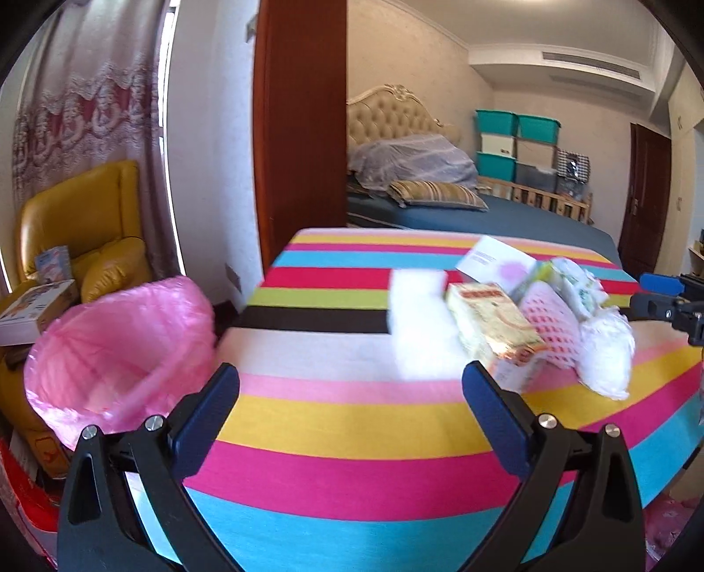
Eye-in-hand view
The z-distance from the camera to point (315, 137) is 0.649 meters.
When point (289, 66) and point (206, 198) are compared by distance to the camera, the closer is point (289, 66).
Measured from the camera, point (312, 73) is 0.551 meters away.
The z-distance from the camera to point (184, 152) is 1.073 meters.
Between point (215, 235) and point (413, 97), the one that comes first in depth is point (215, 235).
